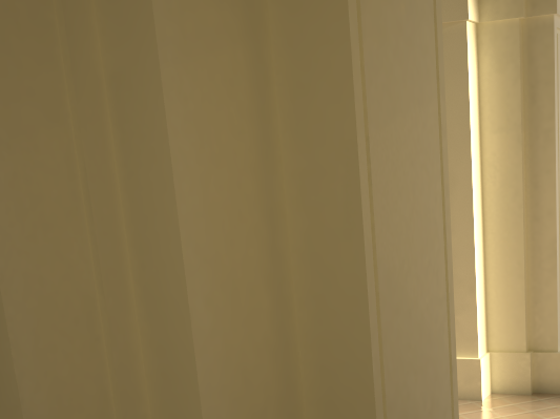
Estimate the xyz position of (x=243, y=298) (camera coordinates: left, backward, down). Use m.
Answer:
(0.19, -4.70, 0.45)

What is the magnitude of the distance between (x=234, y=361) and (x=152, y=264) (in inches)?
25.6

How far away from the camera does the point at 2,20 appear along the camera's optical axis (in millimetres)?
3946

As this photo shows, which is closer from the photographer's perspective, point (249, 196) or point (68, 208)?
point (68, 208)

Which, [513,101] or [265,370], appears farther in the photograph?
[513,101]

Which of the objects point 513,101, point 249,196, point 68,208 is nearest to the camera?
point 68,208

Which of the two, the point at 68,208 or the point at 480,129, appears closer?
the point at 68,208

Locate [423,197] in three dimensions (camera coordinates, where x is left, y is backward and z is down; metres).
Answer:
(-0.88, -5.72, -0.07)

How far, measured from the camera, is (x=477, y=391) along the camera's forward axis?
890 cm

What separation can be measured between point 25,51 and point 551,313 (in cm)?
634

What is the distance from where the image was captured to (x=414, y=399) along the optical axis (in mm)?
5489

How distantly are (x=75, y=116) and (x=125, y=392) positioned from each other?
48.7 inches

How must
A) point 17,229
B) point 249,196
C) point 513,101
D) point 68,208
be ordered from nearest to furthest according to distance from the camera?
point 17,229 → point 68,208 → point 249,196 → point 513,101

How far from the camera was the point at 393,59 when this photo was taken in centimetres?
536

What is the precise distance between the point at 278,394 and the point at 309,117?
147 centimetres

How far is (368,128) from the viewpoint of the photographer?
503 centimetres

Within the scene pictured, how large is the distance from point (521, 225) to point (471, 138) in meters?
0.97

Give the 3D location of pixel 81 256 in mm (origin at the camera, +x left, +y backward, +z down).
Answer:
(870, -4206, 216)

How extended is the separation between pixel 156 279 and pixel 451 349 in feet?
8.25

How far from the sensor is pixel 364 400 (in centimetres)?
501

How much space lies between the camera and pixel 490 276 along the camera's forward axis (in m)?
9.12

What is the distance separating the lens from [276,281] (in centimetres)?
501

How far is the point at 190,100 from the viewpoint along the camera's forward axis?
4.42m
